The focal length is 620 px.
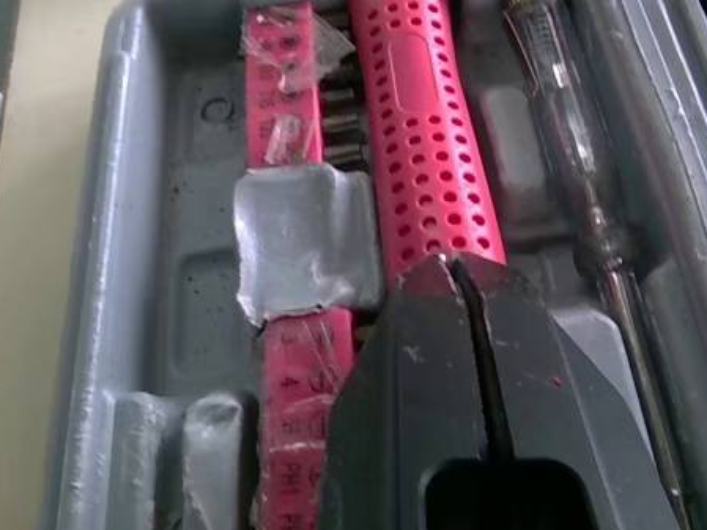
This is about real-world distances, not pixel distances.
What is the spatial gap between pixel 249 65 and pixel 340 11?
0.028 meters

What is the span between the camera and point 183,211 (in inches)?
5.63

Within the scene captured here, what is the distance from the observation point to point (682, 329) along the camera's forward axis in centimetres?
10.0

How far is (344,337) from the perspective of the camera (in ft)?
0.369

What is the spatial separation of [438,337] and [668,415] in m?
0.054

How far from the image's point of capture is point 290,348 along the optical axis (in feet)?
0.371

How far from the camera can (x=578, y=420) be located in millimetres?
60

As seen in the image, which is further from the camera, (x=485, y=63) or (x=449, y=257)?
(x=485, y=63)

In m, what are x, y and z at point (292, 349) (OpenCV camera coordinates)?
(-0.011, 0.015, 0.113)

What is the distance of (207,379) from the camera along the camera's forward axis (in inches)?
4.88

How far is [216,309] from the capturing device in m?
0.130

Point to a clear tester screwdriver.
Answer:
[584, 194]

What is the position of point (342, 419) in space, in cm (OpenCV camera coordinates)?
(-0.1, 1.6, 6.6)

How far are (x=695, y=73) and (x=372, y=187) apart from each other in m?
0.068

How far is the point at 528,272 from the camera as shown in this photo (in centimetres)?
11.8

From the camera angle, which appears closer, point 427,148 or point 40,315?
point 427,148

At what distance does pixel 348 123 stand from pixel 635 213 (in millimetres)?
62

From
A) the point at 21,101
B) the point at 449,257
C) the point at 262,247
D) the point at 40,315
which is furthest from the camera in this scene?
the point at 21,101

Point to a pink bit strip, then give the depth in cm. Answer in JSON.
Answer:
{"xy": [285, 85], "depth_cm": 13.5}
